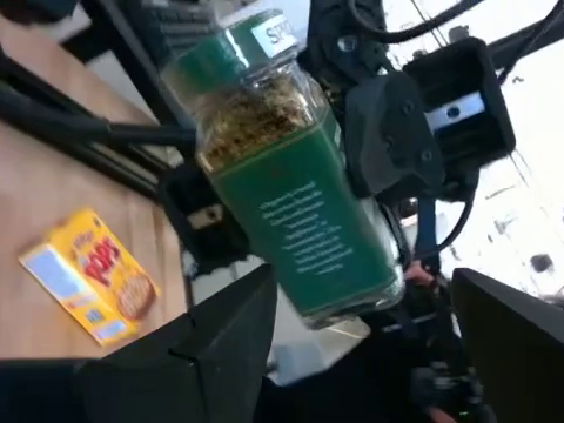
- Along the approach direction, how far is the yellow pouch at column 91, row 276 past the fingertips? I need it in m.
- approx. 0.223m
- how much do we shift the wrist sideways to center the fingers on the yellow pouch at column 91, row 276
I need it in m.
- 0.242m left
